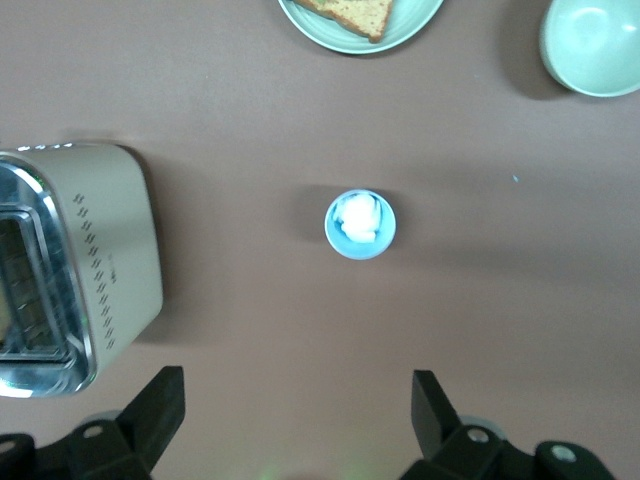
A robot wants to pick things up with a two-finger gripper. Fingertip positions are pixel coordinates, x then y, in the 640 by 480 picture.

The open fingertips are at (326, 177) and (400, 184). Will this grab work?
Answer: No

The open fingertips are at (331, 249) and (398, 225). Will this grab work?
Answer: Yes

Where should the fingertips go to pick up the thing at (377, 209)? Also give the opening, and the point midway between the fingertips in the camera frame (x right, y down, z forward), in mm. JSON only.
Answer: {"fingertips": [[323, 222], [393, 212]], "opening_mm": 90, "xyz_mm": [45, -34, 495]}

